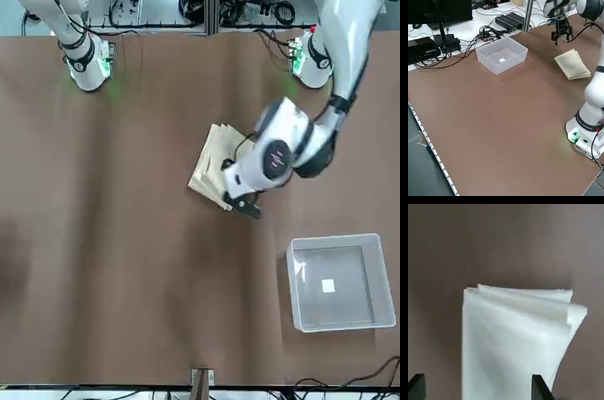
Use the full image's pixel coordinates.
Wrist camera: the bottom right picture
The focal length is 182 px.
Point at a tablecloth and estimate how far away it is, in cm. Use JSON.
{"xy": [518, 348], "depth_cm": 31.9}
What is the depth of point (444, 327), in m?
0.297
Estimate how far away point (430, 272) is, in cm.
25.9
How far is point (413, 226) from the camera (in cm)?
23.4
